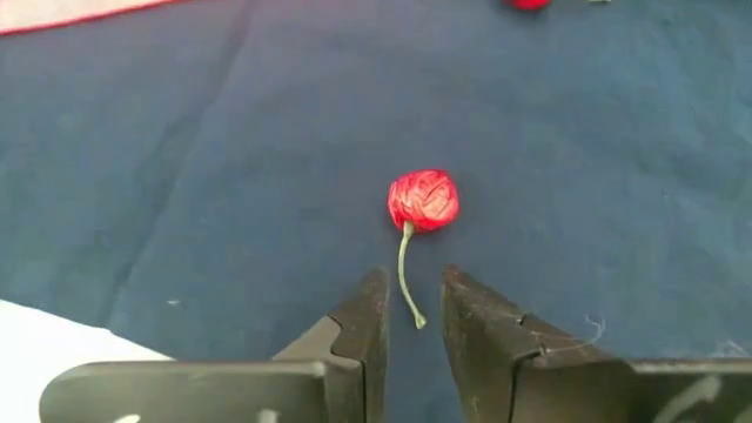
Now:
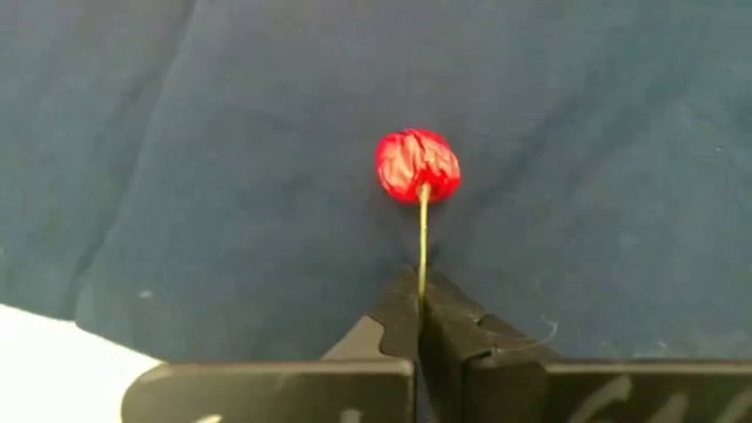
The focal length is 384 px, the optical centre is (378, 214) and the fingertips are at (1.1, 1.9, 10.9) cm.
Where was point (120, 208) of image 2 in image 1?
[153, 227]
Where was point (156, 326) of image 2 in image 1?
[181, 330]
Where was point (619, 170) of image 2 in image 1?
[589, 212]
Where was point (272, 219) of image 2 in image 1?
[289, 241]
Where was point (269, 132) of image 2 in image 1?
[292, 169]
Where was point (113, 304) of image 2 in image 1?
[143, 311]
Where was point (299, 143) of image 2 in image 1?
[319, 180]
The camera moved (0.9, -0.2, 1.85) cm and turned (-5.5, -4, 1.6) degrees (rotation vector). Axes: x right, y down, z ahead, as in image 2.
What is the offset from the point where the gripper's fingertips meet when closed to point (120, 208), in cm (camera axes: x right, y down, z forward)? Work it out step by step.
Match in image 1: (153, 227)
Lens distortion: small
With the camera's turn undone = (153, 227) rotated by (5.5, 4, -1.6) degrees = (187, 196)
Disparity in x = 187 − 120 = 67 px
Pixels from centre = 187 − 378 = -191 px
Depth = (focal length × move right − pixels from centre × move ahead) / disparity = (384 × 0.9 − (-191) × 1.85) / 67 = (345.6 − (-353.35)) / 67 = 698.95 / 67 = 10.4 cm
Right of the camera = (x − centre x) × depth / focal length = (120 − 378) × 10.4 / 384 = -7.0 cm
Down from the camera = (y − centre y) × depth / focal length = (208 − 214) × 10.4 / 384 = -0.2 cm
Offset = (right, down, depth) − fingertips = (-7.0, -0.2, 10.4) − (1.1, 1.9, 10.9) = (-8.1, -2.1, -0.5) cm
Between the fingers? no
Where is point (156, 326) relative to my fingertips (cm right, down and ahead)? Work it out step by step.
Match in image 1: (181, 330)
Lens distortion: small
With the camera's turn undone = (181, 330) rotated by (5.5, 4, -1.6) degrees = (221, 293)
Disparity in x = 221 − 156 = 65 px
Pixels from centre = 221 − 378 = -157 px
Depth = (focal length × move right − pixels from centre × move ahead) / disparity = (384 × 0.9 − (-157) × 1.85) / 65 = (345.6 − (-290.45)) / 65 = 636.05 / 65 = 9.8 cm
Right of the camera = (x − centre x) × depth / focal length = (156 − 378) × 9.8 / 384 = -5.7 cm
Down from the camera = (y − centre y) × depth / focal length = (326 − 214) × 9.8 / 384 = 2.9 cm
Offset = (right, down, depth) − fingertips = (-5.7, 2.9, 9.8) − (1.1, 1.9, 10.9) = (-6.8, 1.0, -1.1) cm
Between the fingers? no
